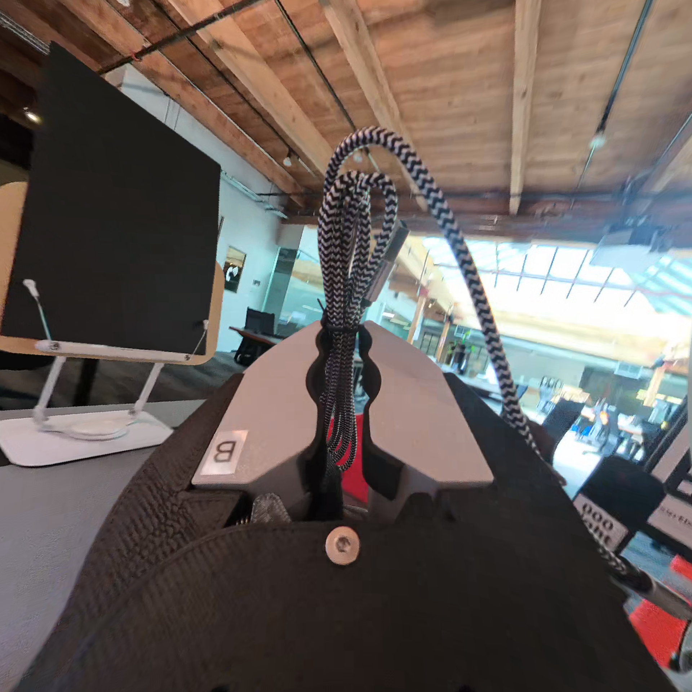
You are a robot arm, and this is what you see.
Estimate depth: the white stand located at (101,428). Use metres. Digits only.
0.52
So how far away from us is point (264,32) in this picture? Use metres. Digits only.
2.69
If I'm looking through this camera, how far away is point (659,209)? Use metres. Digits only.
3.09
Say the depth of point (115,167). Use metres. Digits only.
0.48
